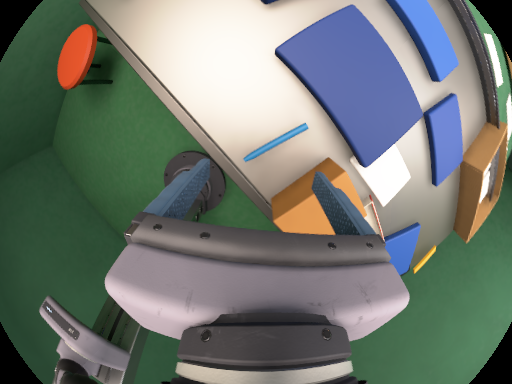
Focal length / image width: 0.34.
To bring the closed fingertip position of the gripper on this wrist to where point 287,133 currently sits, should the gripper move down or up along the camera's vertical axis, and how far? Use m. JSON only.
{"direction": "up", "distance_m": 0.103}

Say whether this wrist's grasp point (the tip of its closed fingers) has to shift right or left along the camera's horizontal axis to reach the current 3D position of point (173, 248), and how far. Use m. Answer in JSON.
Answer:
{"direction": "left", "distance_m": 0.041}

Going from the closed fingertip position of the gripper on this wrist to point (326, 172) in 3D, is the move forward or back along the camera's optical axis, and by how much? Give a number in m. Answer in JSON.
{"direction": "forward", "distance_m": 0.135}

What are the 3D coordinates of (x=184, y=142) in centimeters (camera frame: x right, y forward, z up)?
(-48.9, 108.1, 33.8)

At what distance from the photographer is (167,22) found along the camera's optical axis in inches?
8.97

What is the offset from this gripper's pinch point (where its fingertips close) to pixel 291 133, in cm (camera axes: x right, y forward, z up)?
(6.8, 14.2, 10.2)

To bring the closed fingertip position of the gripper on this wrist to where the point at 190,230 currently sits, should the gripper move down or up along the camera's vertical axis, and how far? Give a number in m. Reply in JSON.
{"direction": "down", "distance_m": 0.040}

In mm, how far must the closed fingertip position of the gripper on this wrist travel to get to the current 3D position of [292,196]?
182

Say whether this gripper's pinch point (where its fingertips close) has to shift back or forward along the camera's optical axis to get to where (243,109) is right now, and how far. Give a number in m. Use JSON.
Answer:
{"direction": "forward", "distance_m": 0.135}

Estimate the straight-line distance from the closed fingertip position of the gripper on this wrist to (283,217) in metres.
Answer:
0.165

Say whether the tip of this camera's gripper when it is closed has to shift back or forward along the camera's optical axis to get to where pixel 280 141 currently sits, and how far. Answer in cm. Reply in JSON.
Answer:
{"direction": "forward", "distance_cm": 15.1}

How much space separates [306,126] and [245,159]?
15.3 cm

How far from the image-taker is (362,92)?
271 mm

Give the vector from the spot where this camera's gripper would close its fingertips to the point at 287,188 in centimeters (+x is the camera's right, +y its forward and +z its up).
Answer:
(6.8, 20.6, -1.4)

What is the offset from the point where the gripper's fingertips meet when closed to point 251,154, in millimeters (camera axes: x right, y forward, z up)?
(-18, 167, 60)

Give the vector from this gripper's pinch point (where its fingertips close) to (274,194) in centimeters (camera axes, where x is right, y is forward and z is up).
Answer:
(3.9, 22.9, -2.9)

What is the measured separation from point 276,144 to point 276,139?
1.1cm

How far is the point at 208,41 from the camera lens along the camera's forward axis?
26.5cm

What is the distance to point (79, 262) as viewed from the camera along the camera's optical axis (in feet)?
3.068
